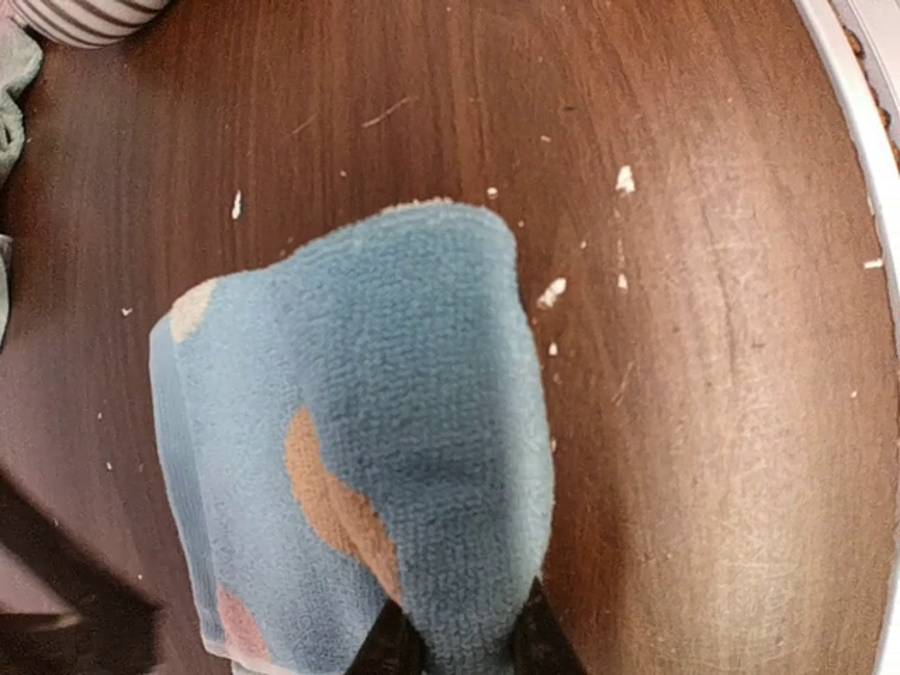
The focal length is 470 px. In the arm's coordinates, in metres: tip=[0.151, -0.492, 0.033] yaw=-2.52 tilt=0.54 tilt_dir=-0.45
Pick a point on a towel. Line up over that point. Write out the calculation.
Towel: pixel (355, 436)
Going straight down, the gripper lands at: (467, 597)
Error right in the image ≈ -0.013 m
Error up in the image ≈ 0.038 m
Image right, in the arm's axes = (cos(yaw), sin(yaw)) = (cos(-2.52), sin(-2.52)) = (-0.813, -0.582)
Image up, in the arm's axes = (-sin(yaw), cos(yaw)) = (0.582, -0.813)
Move = error right * image right + error up * image up = -0.013 * (-0.813, -0.582) + 0.038 * (0.582, -0.813) = (0.033, -0.023) m
New position = tip + move = (0.151, -0.492) + (0.033, -0.023) = (0.184, -0.515) m
Length of the move = sqrt(0.033^2 + (-0.023)^2) = 0.040 m
Already lined up (within 0.02 m)? 0.040 >= 0.02, so no
